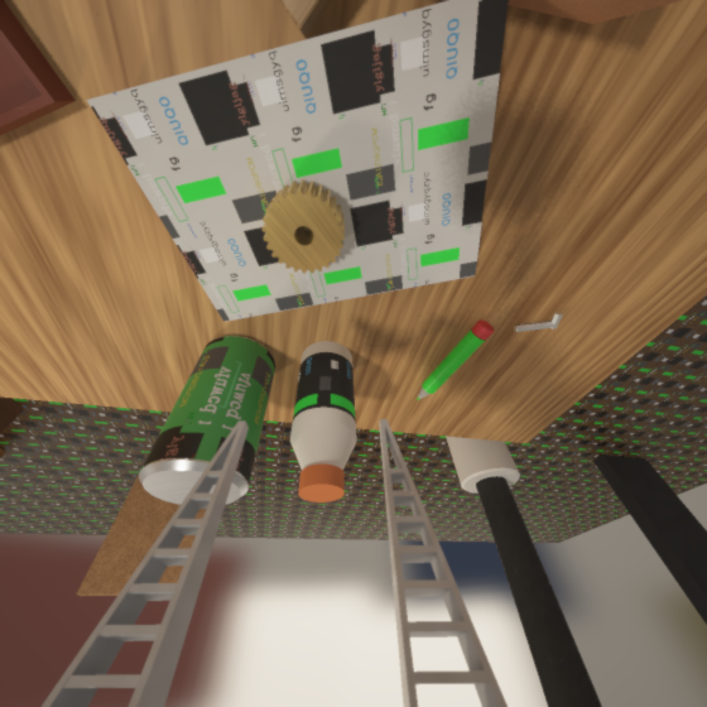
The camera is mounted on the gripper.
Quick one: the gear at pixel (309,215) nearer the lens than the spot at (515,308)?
Yep
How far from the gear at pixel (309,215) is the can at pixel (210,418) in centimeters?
14.1 cm
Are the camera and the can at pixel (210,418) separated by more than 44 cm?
Nope
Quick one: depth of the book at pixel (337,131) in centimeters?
13.4 cm
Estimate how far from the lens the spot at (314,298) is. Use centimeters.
19.5 cm
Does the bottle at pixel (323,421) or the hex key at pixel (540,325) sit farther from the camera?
The hex key
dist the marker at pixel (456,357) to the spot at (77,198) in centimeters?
29.8 cm
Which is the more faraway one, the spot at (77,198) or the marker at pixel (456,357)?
The marker at pixel (456,357)
